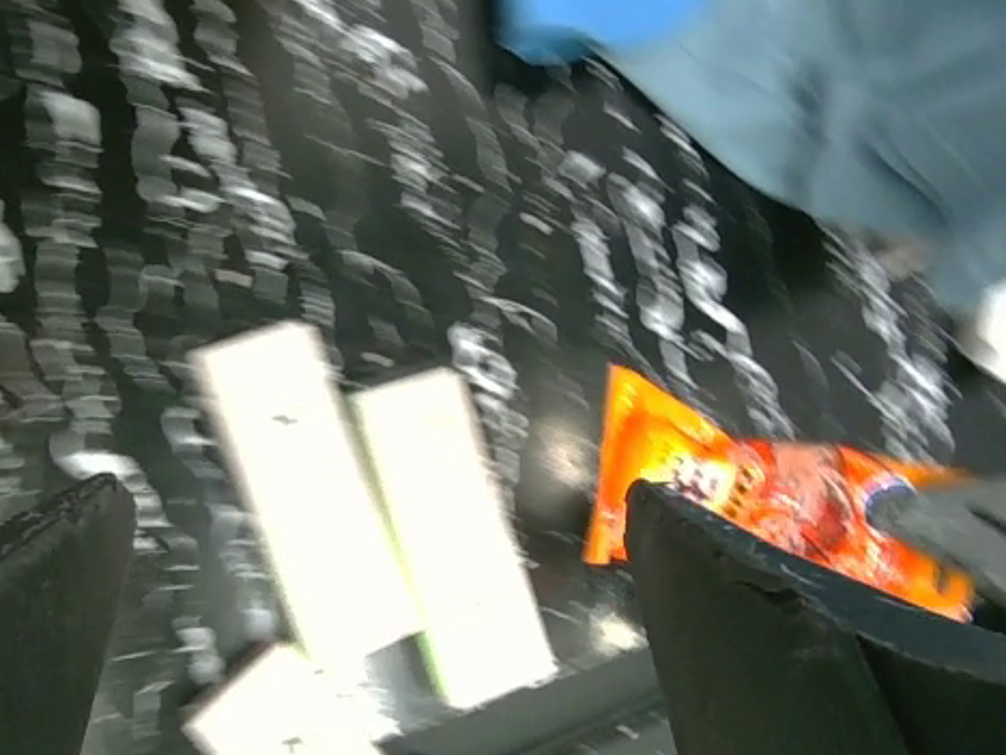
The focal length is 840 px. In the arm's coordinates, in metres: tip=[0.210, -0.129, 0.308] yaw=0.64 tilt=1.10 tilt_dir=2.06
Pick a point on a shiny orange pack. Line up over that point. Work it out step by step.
Shiny orange pack: pixel (800, 495)
Going straight down, the gripper lands at: (224, 545)
Offset right in the image ≈ 0.209 m
Offset up in the image ≈ 0.018 m
Image right, in the arm's axes = (cos(yaw), sin(yaw)) = (cos(0.64), sin(0.64)) = (0.802, 0.597)
Image up, in the arm's axes = (-sin(yaw), cos(yaw)) = (-0.597, 0.802)
Move = offset right × image right + offset up × image up = 0.209 × (0.802, 0.597) + 0.018 × (-0.597, 0.802) = (0.157, 0.139) m
Goal = tip + move = (0.210, -0.129) + (0.157, 0.139) = (0.367, 0.010) m
Distance to move = √(0.157² + 0.139²) = 0.210 m
Lined up before moving (within 0.02 m)? 0.210 ≥ 0.02, so no
